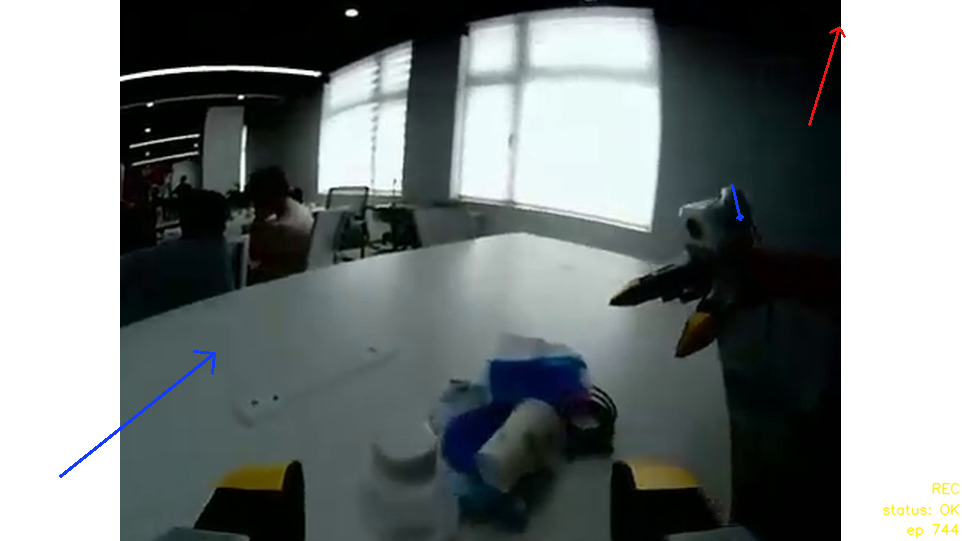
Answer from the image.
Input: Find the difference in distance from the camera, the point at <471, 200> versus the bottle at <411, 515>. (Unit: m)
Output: 2.752
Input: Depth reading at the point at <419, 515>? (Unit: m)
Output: 0.141
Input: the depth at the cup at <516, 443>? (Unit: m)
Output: 0.280
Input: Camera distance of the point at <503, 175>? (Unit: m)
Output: 2.689
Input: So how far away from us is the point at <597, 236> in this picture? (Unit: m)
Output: 2.264
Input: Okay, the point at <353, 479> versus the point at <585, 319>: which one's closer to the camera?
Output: point at <353, 479>
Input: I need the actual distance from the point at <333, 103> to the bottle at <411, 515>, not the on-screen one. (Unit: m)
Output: 4.819
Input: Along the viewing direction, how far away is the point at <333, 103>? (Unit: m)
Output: 3.816
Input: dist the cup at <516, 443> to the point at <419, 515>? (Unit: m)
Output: 0.157
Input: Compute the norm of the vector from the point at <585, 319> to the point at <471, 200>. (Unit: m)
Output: 2.361
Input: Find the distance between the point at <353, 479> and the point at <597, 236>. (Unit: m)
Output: 2.256
